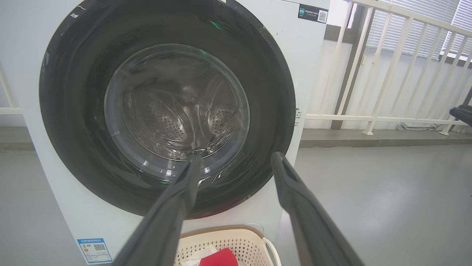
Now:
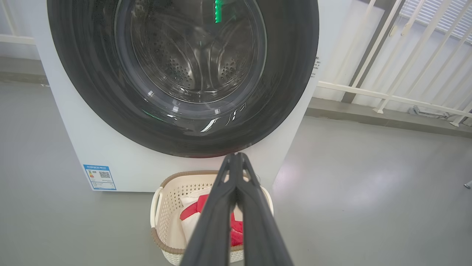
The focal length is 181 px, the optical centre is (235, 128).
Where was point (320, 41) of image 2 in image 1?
[297, 94]
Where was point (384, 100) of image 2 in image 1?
[371, 122]
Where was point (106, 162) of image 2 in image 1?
[100, 233]
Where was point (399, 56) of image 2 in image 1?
[375, 81]
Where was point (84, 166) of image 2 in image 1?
[78, 241]
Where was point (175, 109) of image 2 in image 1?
[169, 173]
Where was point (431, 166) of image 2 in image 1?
[432, 182]
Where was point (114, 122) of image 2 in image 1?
[107, 194]
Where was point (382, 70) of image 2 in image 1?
[362, 95]
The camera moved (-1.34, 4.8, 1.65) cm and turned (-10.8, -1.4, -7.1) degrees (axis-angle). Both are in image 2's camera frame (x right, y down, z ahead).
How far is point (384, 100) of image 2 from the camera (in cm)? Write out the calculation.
In image 1: (371, 122)
Lens distortion: small
With the camera's turn undone = (371, 122) rotated by (10.8, 1.4, 7.1) degrees = (382, 105)
Shift in y = 105 - 100 = 5 px, too small to triangulate
Depth: about 157.0 cm
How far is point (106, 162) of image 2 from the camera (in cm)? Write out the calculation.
In image 1: (100, 233)
Lens distortion: too large to triangulate
Depth: about 48.7 cm
